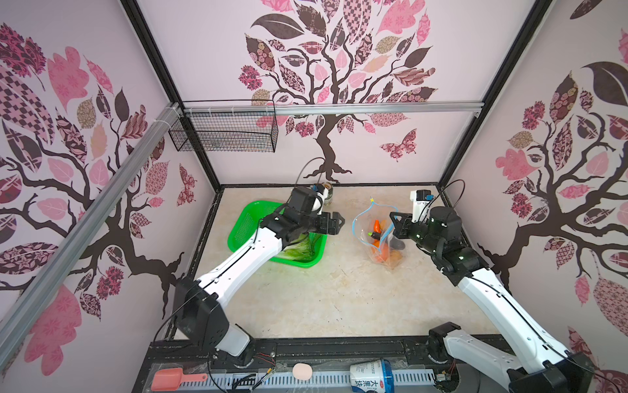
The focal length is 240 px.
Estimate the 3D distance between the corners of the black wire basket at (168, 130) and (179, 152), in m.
0.081
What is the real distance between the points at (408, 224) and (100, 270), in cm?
82.4
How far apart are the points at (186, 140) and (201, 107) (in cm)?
14.2
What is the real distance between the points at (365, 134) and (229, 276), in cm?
85.3
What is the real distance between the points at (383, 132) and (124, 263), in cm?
105.4
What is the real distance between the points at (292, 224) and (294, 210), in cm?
4.5
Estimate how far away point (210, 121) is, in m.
0.951
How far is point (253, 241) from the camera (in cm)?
51.8
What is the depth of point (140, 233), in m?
0.758
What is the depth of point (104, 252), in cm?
62.6
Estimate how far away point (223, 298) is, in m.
0.436
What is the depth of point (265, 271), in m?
0.948
